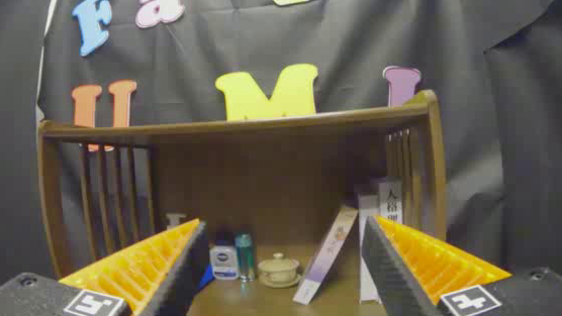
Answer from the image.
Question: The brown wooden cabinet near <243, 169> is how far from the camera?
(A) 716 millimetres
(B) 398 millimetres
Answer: A

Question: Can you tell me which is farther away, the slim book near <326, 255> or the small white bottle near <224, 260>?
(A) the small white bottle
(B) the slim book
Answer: A

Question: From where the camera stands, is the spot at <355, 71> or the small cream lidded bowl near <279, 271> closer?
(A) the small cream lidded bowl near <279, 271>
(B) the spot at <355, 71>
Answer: A

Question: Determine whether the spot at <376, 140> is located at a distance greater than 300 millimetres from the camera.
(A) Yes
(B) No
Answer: A

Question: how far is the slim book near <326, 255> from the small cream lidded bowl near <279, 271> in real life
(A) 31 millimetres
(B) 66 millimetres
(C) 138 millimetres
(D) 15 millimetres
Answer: C

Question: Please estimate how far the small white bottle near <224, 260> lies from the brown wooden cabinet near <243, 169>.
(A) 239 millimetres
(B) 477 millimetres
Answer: A

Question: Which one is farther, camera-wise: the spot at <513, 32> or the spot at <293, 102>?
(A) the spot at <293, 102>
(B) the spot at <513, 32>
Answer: A

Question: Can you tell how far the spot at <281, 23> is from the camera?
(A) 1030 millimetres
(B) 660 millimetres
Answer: A

